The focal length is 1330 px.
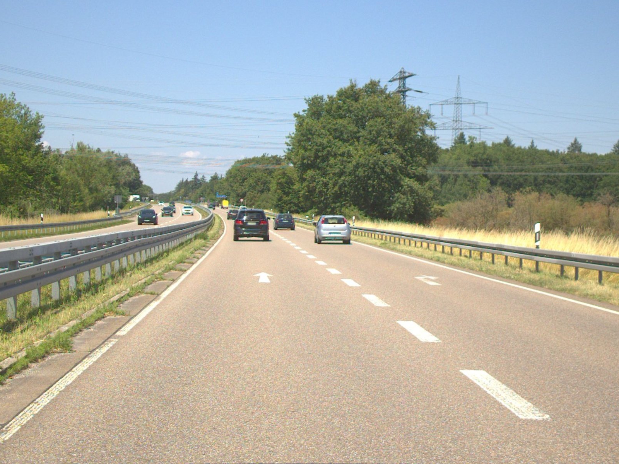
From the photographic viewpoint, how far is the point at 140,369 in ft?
41.7

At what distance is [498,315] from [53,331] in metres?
7.76

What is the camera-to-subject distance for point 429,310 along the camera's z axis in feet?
70.2

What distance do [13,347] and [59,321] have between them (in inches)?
130

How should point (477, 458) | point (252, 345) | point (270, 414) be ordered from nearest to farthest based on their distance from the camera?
point (477, 458)
point (270, 414)
point (252, 345)

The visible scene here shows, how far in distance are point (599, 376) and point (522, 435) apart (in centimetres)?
379

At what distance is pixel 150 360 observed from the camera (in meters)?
13.7

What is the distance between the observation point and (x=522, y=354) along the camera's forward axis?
14.8 metres

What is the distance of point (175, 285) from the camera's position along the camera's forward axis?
27.6 m

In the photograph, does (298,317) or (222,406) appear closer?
(222,406)

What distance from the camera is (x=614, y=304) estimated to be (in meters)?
23.5

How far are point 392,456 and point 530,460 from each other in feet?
2.85

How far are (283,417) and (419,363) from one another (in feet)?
13.7

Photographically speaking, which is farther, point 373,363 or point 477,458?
point 373,363

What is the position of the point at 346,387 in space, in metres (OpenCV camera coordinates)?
(0.33, 1.37, 11.73)

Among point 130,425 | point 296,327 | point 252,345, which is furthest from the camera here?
point 296,327

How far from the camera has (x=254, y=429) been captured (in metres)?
9.36

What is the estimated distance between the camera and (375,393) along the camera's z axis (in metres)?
11.3

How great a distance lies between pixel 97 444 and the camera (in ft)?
28.4

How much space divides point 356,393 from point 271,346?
3995mm

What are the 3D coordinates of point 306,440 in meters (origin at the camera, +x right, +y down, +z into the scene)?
(-0.02, 1.41, 9.01)

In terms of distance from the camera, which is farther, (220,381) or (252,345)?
(252,345)

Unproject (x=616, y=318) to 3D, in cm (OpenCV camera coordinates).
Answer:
(466, 131, 2019)
